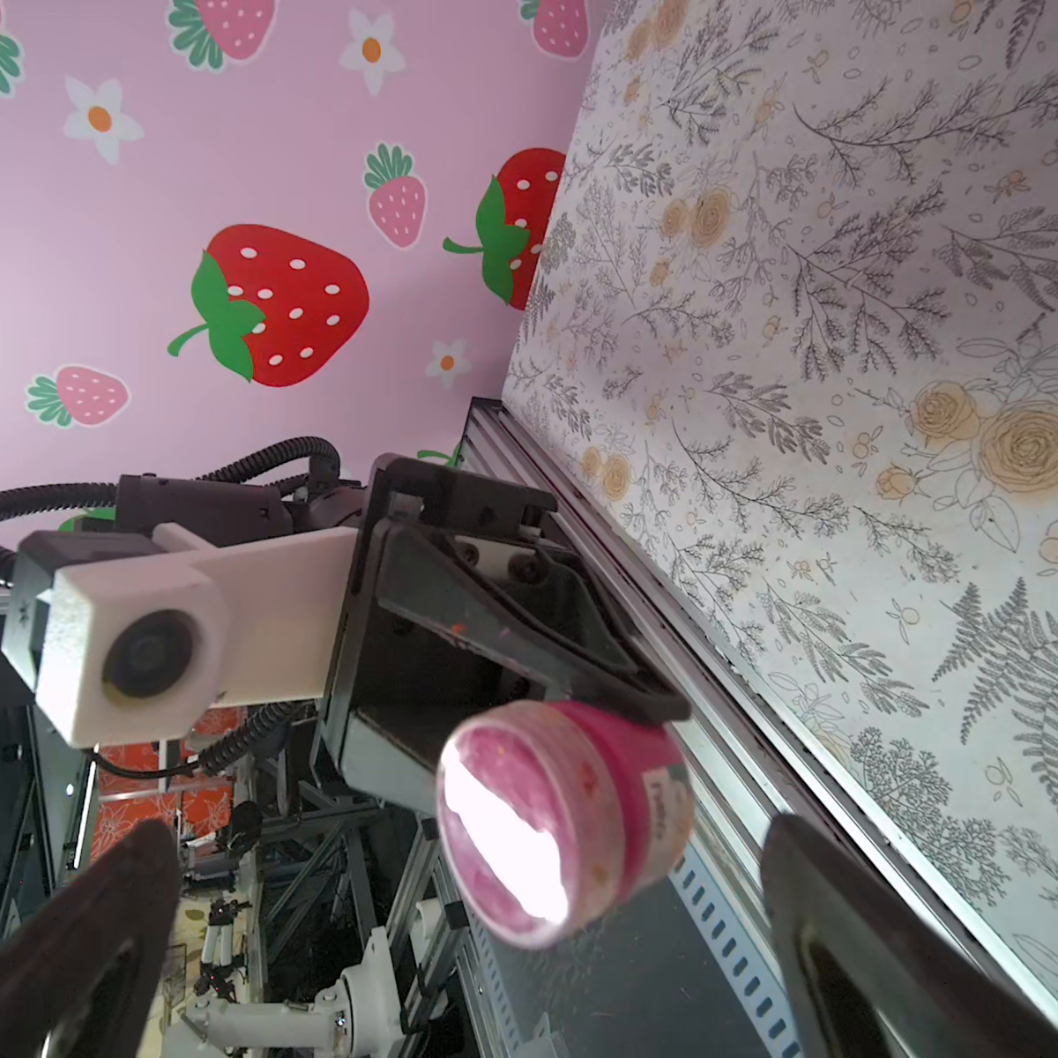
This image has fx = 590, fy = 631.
The real-world length of the pink paint jar comes to approximately 4.5 cm.
